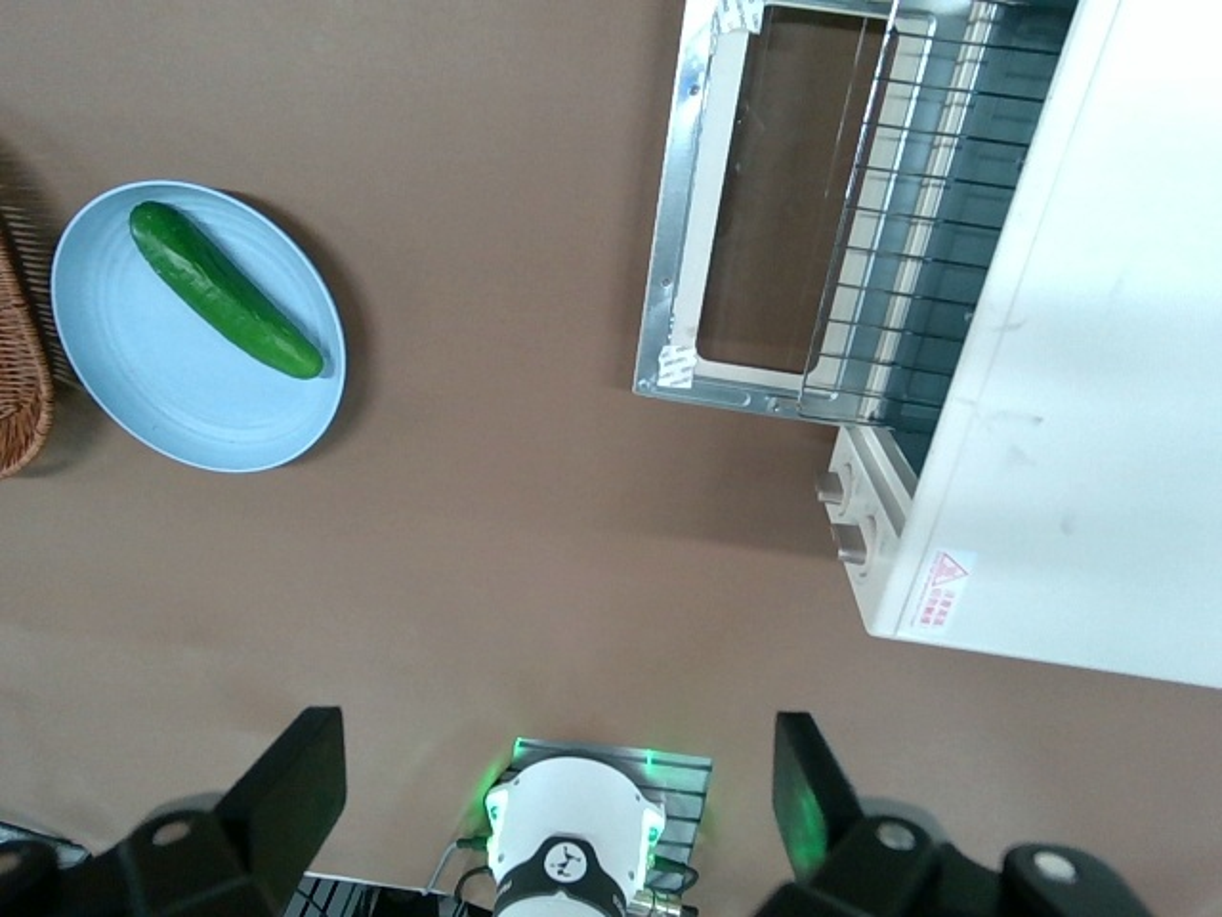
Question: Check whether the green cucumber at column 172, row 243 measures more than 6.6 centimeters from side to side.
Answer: no

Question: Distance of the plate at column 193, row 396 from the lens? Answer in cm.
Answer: 59.5 centimeters

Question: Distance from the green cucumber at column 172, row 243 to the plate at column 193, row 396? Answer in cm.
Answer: 13.4 centimeters

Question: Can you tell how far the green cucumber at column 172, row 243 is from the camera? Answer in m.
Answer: 0.512 meters

